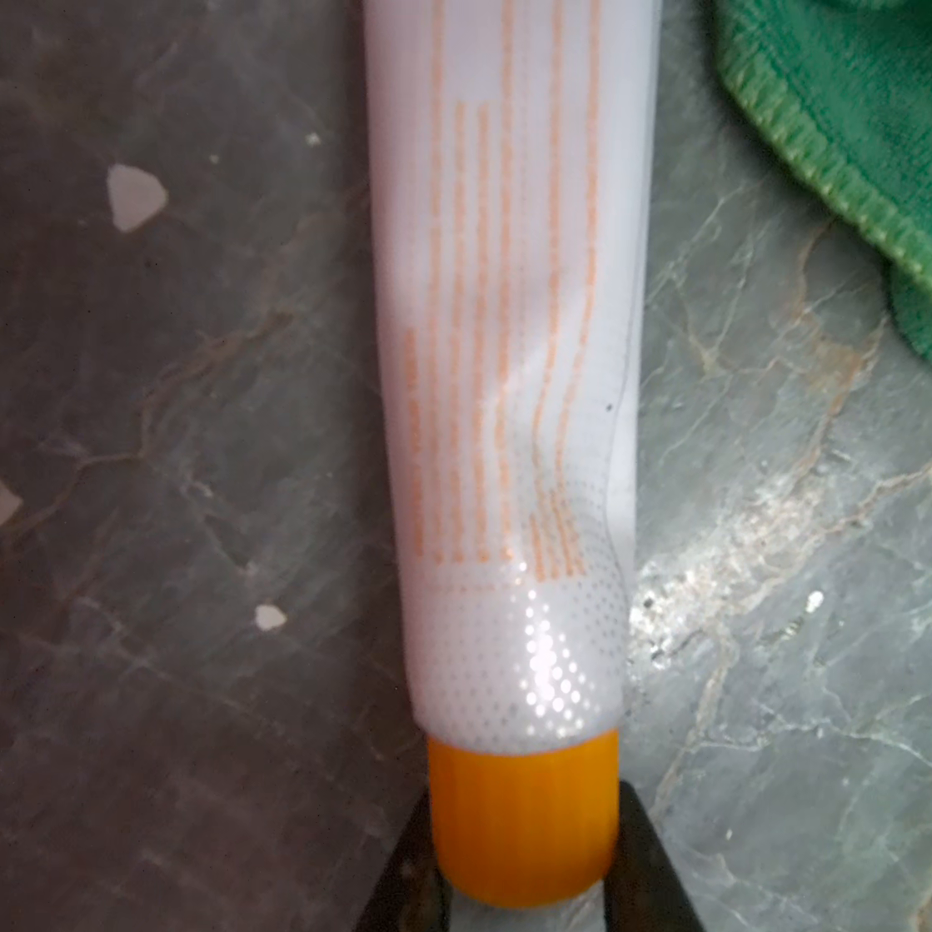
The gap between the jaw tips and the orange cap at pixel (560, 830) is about 2.5 centimetres.
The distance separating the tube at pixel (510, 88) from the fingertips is 10.2 centimetres.
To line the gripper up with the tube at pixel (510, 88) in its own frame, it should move 0.2 centimetres to the left and 9.9 centimetres up.
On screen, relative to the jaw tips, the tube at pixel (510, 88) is higher.
